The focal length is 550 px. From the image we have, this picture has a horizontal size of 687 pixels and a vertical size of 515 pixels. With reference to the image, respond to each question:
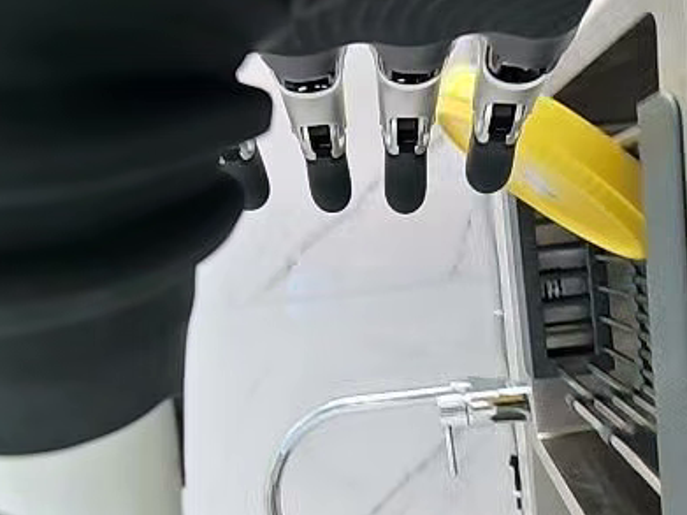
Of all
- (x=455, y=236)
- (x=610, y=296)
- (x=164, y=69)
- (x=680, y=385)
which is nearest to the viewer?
(x=164, y=69)

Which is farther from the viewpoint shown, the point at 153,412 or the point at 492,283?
the point at 492,283

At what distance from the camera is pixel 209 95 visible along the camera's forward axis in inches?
2.54

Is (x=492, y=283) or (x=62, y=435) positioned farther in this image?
(x=492, y=283)

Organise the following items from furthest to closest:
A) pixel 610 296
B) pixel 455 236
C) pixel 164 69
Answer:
pixel 455 236, pixel 610 296, pixel 164 69

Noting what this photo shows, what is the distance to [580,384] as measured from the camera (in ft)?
1.748

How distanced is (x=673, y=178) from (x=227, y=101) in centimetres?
23.6

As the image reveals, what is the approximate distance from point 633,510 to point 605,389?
0.103 m

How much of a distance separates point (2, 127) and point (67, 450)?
3.2 cm

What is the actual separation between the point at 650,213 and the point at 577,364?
1.081 feet

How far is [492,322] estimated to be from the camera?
2.339 ft

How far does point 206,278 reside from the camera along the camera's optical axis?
746mm

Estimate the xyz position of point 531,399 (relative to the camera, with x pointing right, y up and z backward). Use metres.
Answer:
(0.195, -0.147, -0.560)

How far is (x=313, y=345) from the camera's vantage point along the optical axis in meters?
0.744

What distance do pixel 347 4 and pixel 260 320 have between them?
26.99 inches

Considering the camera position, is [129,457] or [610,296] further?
[610,296]

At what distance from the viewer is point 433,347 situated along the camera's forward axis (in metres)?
0.727

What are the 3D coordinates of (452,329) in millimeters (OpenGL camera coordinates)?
(144, -95, -721)

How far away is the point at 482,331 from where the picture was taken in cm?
71.6

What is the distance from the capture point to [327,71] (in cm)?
13.1

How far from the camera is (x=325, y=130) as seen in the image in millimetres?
170

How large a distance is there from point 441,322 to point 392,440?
0.177 metres

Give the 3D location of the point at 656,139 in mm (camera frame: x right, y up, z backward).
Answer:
(149, 56, -255)
